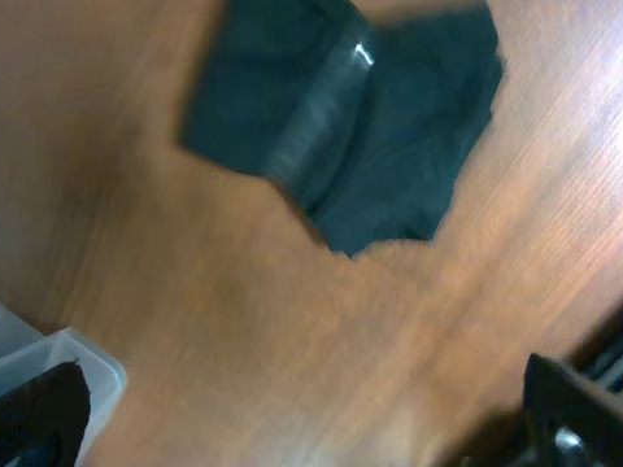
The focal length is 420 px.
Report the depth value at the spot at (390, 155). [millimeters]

I'd say 229 millimeters.

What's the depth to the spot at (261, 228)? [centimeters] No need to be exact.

Close to 29 centimeters.

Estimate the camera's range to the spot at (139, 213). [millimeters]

I'd estimate 304 millimeters.

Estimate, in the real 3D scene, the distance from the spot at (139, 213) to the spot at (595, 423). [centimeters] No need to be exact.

approx 29 centimeters

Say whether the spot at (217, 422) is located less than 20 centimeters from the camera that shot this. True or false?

false

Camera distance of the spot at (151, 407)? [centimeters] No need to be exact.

About 36 centimeters.

